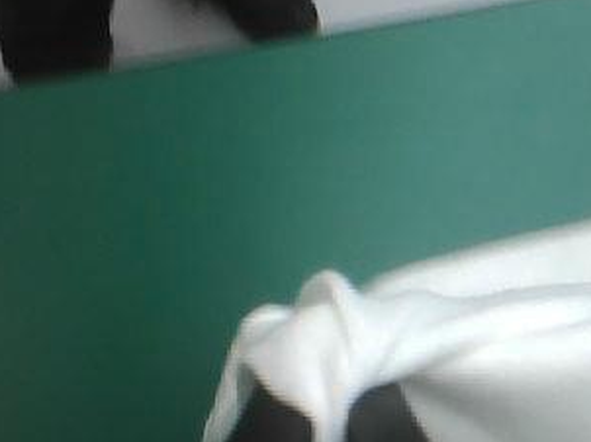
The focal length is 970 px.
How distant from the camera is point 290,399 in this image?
10.6 cm

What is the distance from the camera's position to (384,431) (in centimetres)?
9.8

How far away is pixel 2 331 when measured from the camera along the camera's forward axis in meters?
0.38

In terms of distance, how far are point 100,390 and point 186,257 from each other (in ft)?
0.20

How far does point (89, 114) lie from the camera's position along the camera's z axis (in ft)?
1.43

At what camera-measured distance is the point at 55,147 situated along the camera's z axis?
42.7 centimetres

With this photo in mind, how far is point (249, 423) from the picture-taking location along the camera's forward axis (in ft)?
0.33

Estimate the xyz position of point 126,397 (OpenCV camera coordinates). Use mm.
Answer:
(-62, 65, 361)

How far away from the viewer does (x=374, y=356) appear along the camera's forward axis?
114 mm

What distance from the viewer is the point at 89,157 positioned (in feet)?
1.39

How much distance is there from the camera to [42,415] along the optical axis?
361 millimetres

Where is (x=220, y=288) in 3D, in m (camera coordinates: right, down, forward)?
(-0.029, 0.026, 0.382)

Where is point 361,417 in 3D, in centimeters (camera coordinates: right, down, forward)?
(0.7, 2.0, 10.1)

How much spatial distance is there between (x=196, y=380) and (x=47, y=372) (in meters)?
0.06
